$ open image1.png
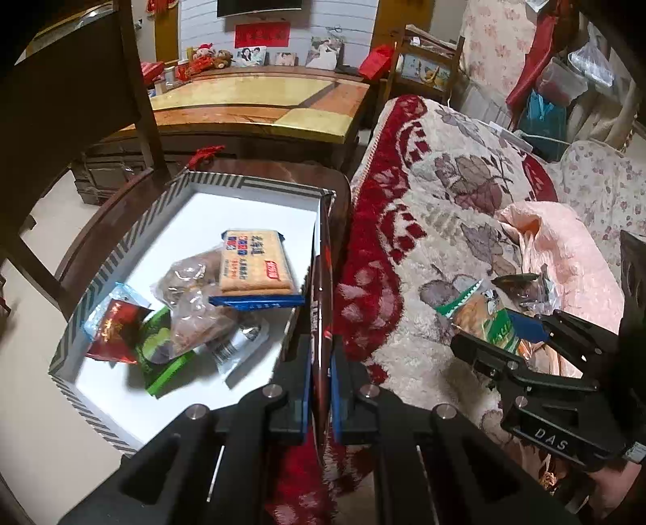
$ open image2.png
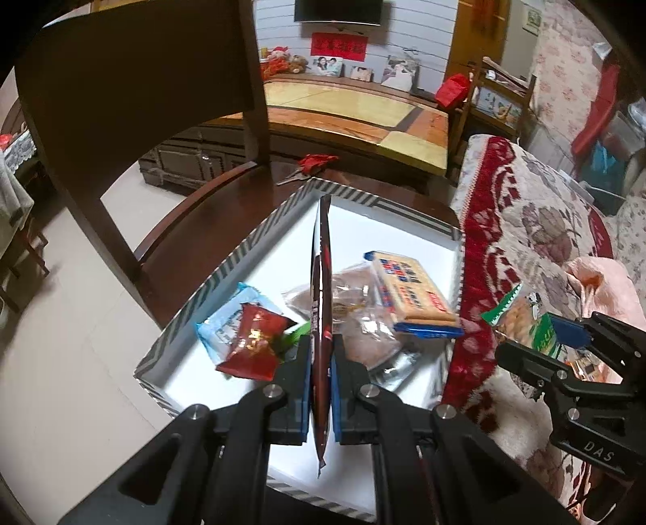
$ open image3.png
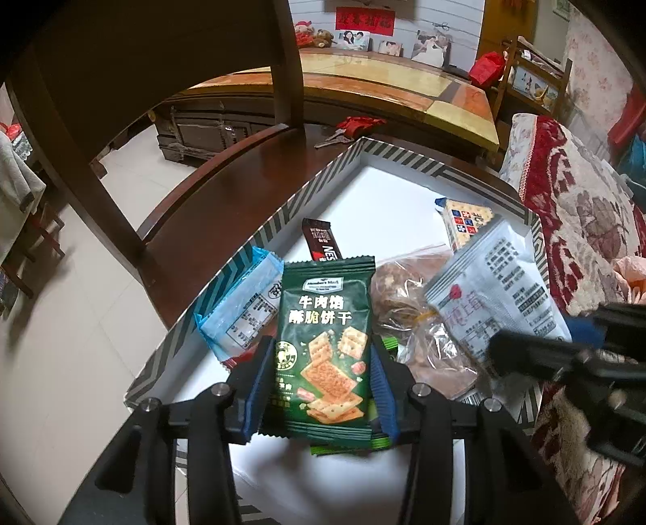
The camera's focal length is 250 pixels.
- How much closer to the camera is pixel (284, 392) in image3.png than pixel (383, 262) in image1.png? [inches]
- 7.6 inches
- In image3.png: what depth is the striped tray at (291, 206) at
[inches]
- 7.4 inches
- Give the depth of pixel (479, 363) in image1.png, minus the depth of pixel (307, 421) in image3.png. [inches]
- 1.0 inches
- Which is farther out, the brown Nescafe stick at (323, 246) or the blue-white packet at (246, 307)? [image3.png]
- the brown Nescafe stick
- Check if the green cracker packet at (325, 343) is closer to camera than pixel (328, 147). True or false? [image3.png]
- true
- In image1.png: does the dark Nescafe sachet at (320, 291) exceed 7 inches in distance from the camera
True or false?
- false
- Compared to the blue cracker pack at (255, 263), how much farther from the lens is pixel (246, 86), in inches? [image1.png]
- 21.0 inches
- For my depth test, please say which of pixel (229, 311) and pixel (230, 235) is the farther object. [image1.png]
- pixel (230, 235)
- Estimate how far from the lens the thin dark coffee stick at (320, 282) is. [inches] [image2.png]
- 4.7 inches
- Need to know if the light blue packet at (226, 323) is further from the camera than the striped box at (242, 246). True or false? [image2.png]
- false
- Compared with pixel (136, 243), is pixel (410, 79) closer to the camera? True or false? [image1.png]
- false
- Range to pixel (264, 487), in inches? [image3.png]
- 4.2 inches
